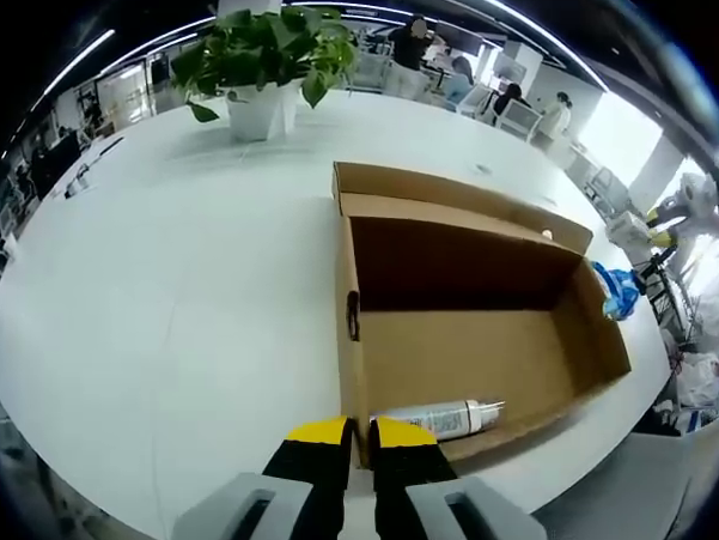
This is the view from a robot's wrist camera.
Q1. Say the depth of the spot at (220,394). In meters, please. Tell me briefly.
A1. 0.163 m, roughly.

Q2. distance from camera to the spot at (432,260)? In meters, please. Tell me briefly.
A2. Close to 0.200 m.

Q3. How far back from the lens is the spot at (550,451)? In meters, please. Answer in a sentence.
A3. I'd estimate 0.154 m.

